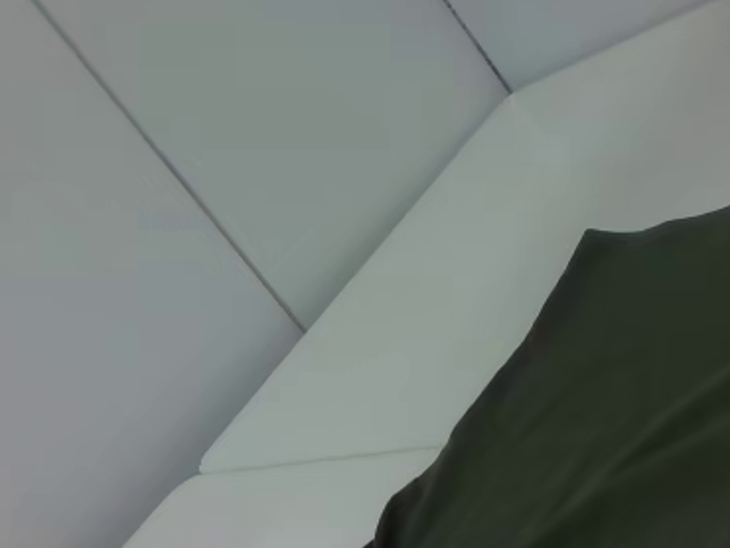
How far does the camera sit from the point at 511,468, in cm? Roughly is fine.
66 centimetres
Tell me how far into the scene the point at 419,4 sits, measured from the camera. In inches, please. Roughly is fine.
52 inches
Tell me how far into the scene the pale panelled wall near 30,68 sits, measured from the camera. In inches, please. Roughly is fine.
42 inches
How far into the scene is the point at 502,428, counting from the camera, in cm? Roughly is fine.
70 centimetres
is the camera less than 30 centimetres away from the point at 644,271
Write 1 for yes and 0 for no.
0
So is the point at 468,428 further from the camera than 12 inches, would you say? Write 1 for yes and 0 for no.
1
